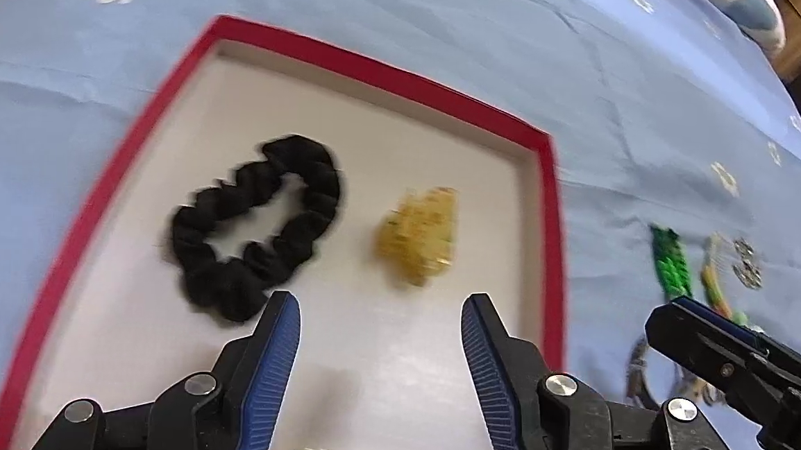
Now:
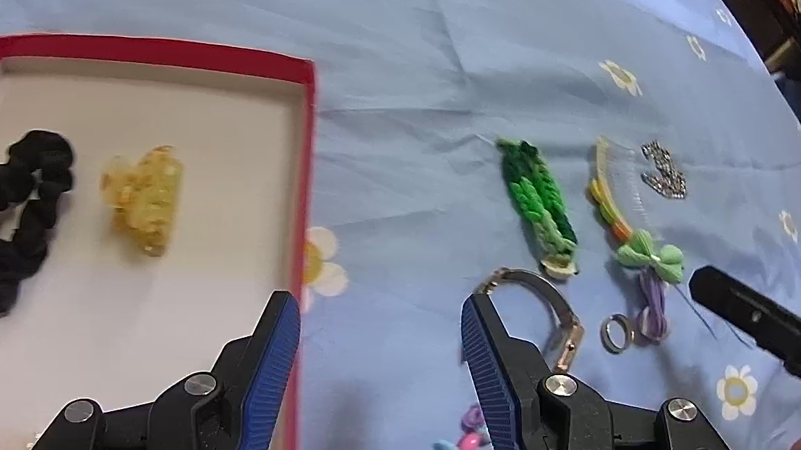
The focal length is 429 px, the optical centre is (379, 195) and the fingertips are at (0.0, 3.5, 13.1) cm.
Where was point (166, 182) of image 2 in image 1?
[453, 222]
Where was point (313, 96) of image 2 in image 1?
[552, 166]
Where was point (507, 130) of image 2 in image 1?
[655, 216]
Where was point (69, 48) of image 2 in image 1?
[312, 54]
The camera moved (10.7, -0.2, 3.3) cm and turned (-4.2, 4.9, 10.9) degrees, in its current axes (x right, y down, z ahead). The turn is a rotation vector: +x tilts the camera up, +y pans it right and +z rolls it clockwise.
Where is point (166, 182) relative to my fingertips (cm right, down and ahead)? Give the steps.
In image 1: (453, 222)
Lens distortion: too large to triangulate
Depth: about 16.8 cm
Right of the camera: about -9.1 cm
Down from the camera: about -0.5 cm
From the fingertips = (right, down, depth) - fingertips = (-9.1, -0.5, 16.8) - (0.0, 3.5, 13.1) = (-9.1, -4.0, 3.7) cm
Would closing now pinch that exact spot? no
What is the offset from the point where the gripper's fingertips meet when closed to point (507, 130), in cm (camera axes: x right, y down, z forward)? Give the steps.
In image 1: (655, 216)
Lens distortion: too large to triangulate
Depth: about 26.9 cm
Right of the camera: about 8.3 cm
Down from the camera: about -4.2 cm
From the fingertips = (right, down, depth) - fingertips = (8.3, -4.2, 26.9) - (0.0, 3.5, 13.1) = (8.3, -7.7, 13.8) cm
Would closing now pinch that exact spot? no
